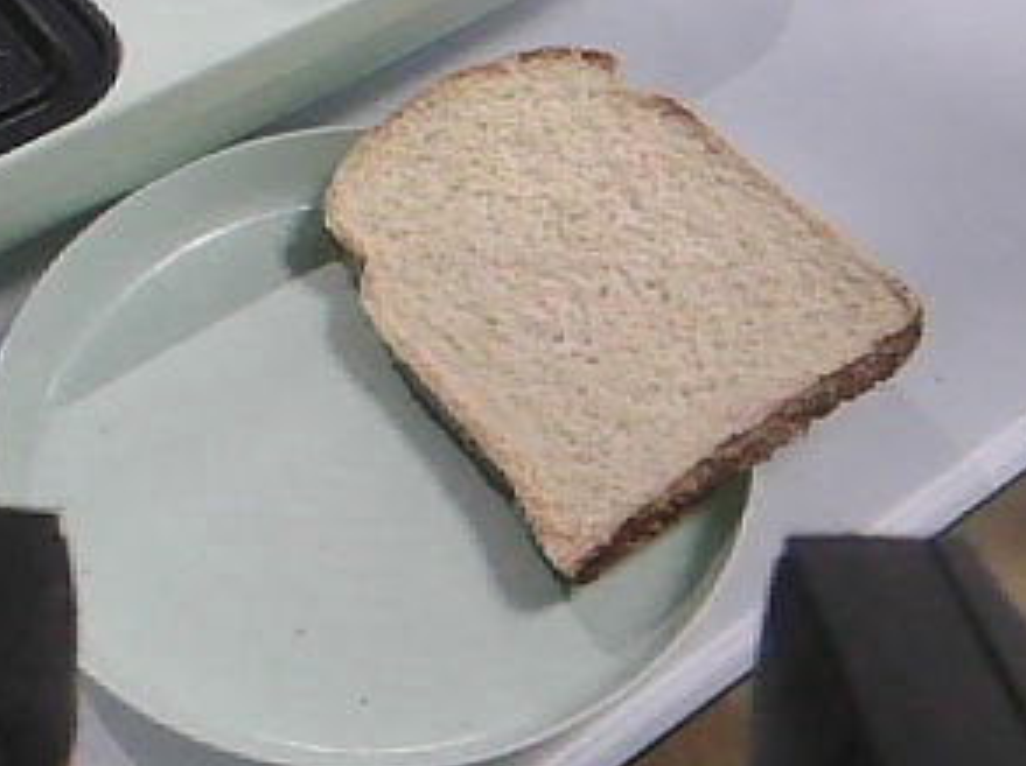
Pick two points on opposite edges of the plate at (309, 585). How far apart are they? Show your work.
True size ≈ 17.2 cm
Edges: (56, 259), (579, 720)
Size in the image = sqrt((579 - 56)^2 + (720 - 259)^2) = 697 px
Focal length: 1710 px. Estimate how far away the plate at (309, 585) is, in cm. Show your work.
Distance = focal length * true size / size in the image = 1710 * 17.2 / 697 = 42.2 cm
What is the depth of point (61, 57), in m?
0.430
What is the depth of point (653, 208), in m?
0.438
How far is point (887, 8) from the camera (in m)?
0.542
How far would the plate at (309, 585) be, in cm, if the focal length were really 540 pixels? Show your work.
Distance = focal length * true size / size in the image = 540 * 17.2 / 697 = 13.3 cm
